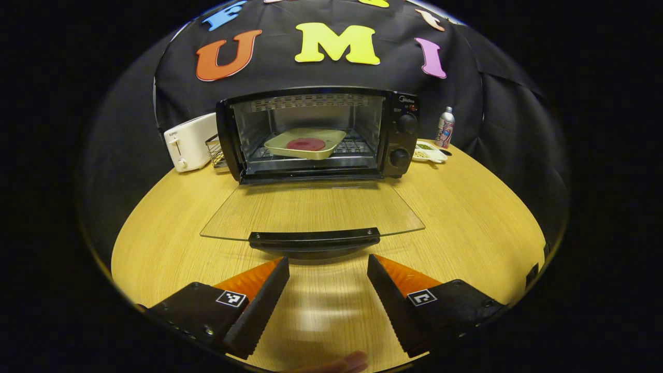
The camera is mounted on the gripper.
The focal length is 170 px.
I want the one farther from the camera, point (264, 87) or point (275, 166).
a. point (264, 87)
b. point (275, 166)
a
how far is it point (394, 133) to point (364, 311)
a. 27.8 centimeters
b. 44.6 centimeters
a
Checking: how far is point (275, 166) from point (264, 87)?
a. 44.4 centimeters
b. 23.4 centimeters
a
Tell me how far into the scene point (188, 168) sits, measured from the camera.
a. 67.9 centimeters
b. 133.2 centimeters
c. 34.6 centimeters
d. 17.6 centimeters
c
